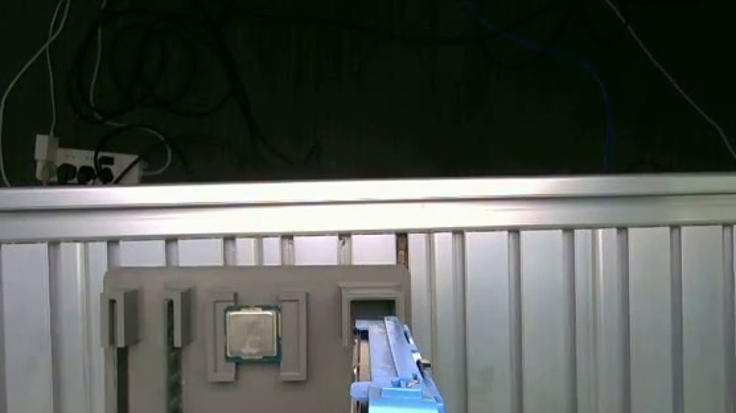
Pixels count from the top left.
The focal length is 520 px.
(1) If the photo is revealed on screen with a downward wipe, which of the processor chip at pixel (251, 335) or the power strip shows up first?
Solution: the power strip
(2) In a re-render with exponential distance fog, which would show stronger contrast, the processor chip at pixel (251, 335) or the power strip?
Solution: the processor chip
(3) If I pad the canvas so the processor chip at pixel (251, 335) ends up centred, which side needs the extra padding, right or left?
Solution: left
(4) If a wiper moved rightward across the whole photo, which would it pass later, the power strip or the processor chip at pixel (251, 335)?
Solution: the processor chip
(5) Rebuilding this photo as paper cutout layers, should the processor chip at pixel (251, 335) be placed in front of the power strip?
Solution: yes
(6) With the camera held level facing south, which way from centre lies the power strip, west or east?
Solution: east
